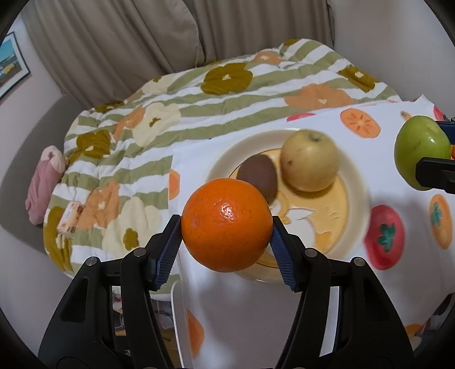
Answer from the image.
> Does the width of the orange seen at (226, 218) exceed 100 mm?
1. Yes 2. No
2
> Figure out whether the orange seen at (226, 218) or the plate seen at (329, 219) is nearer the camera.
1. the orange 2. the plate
1
